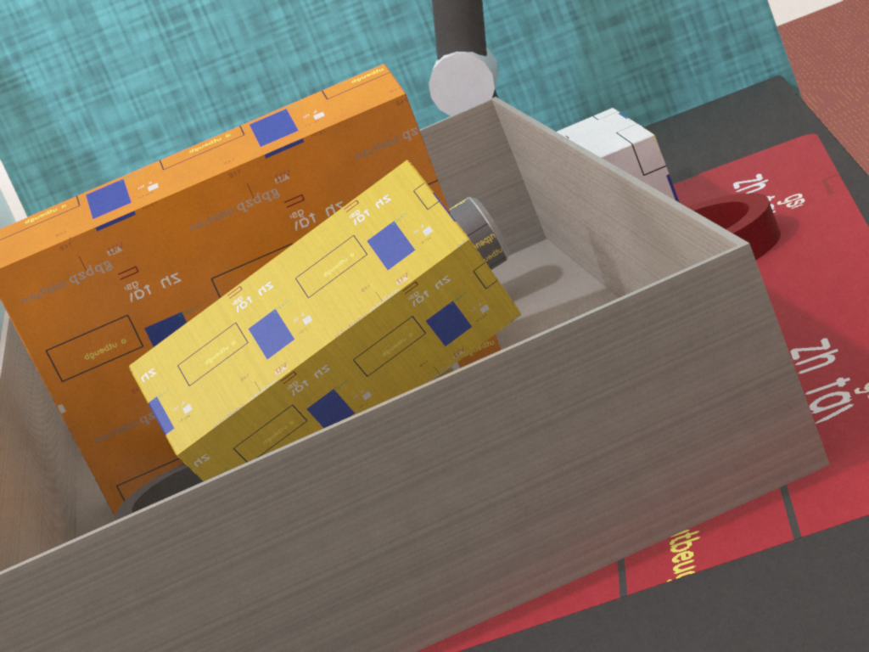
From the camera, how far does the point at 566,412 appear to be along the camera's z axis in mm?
952

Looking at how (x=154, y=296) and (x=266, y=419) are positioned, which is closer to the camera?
(x=266, y=419)

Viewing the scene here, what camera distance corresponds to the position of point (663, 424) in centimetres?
96.2

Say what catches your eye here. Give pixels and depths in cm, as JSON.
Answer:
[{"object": "box", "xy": [326, 329], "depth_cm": 102.8}]

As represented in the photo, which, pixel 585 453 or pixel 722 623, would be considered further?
pixel 585 453

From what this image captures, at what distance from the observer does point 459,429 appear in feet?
3.100

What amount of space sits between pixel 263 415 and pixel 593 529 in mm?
185

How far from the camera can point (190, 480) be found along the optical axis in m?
1.281

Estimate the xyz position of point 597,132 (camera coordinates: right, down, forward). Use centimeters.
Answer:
(12.1, -14.4, 149.7)

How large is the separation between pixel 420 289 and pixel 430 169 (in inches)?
9.79

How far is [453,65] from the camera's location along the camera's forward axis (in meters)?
1.652

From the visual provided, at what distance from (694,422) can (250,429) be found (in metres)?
0.231

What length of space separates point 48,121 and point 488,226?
1.802 ft

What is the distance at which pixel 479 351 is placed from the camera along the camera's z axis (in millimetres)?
1335

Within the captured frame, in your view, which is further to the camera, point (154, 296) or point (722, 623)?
point (154, 296)

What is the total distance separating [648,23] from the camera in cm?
175.9

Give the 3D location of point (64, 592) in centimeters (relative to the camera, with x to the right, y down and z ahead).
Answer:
(-17.1, 12.3, 93.0)

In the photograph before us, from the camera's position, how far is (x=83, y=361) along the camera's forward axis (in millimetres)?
1261
